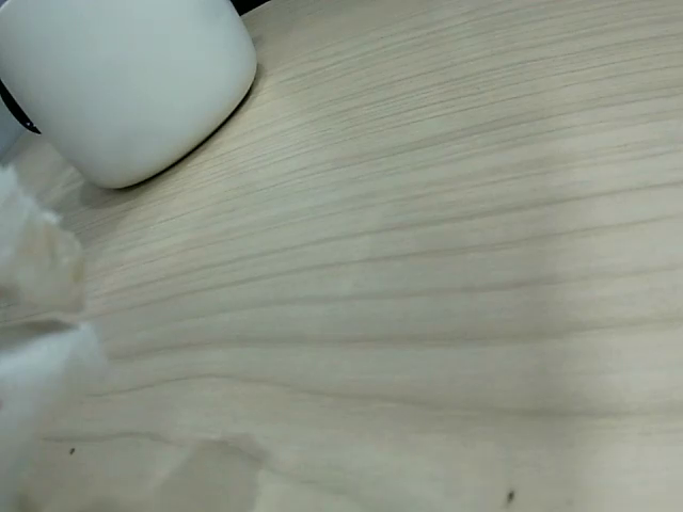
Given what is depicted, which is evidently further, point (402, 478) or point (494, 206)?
point (494, 206)

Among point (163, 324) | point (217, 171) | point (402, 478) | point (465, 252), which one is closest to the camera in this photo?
point (402, 478)

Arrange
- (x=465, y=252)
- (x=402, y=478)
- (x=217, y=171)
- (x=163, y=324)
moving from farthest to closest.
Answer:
(x=217, y=171) → (x=163, y=324) → (x=465, y=252) → (x=402, y=478)

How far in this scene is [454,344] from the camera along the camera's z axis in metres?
0.085

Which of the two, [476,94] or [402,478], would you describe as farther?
[476,94]

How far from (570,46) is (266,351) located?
0.088 metres

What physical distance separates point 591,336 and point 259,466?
0.161 feet

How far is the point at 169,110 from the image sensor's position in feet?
0.530

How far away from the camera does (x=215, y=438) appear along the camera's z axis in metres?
0.094

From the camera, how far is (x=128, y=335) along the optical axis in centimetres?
12.8

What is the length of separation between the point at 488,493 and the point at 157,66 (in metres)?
0.137

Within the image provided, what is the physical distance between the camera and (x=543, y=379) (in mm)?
75

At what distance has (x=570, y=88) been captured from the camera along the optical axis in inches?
4.42

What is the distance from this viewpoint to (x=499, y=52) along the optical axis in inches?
5.26

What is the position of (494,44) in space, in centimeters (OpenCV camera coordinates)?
(2.9, -5.3, 13.8)

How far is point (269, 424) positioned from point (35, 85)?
0.118m

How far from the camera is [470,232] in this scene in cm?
9.9

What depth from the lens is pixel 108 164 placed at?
0.167 m

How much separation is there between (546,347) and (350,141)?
0.075 metres

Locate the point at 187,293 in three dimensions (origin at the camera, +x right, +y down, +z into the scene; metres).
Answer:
(-0.038, 0.005, 0.126)

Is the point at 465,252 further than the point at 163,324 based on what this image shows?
No

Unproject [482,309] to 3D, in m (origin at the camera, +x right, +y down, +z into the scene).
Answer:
(0.015, 0.005, 0.087)
